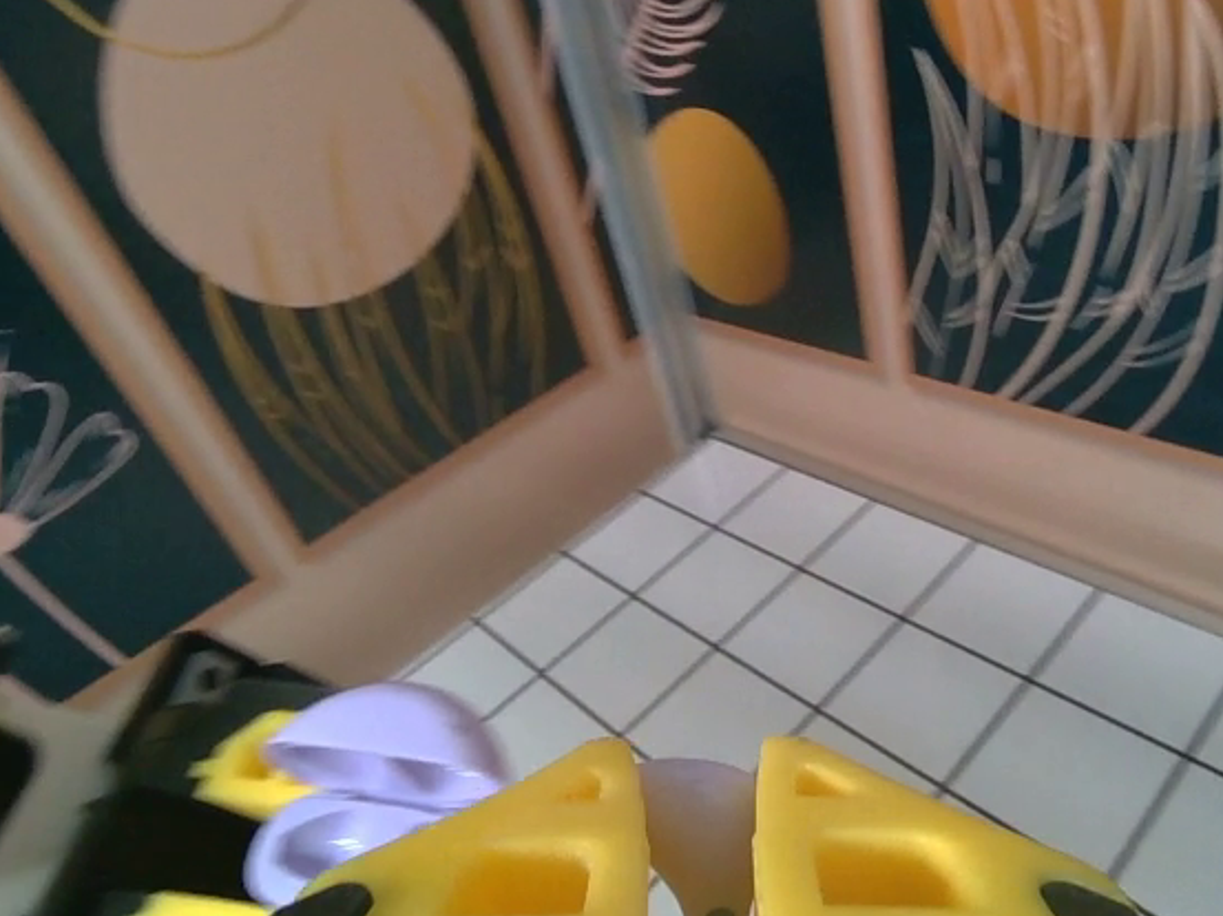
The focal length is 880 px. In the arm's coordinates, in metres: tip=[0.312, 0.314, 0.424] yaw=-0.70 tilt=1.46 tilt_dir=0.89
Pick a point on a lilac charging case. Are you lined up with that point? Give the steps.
Lilac charging case: pixel (396, 755)
Spot straight below the gripper: (702, 794)
Gap right in the picture ≈ -0.061 m
Gap up in the picture ≈ 0.041 m
Picture right, in the arm's axes = (cos(yaw), sin(yaw)) = (cos(-0.70), sin(-0.70)) = (0.765, -0.644)
Picture up, in the arm's axes = (-sin(yaw), cos(yaw)) = (0.644, 0.765)
Move = gap right × picture right + gap up × picture up = -0.061 × (0.765, -0.644) + 0.041 × (0.644, 0.765) = (-0.020, 0.071) m
Target = tip + move = (0.312, 0.314) + (-0.020, 0.071) = (0.292, 0.385) m
Length of the move = √((-0.020)² + 0.071²) = 0.074 m
Lined up (within 0.02 m)? 0.074 ≥ 0.02, so no
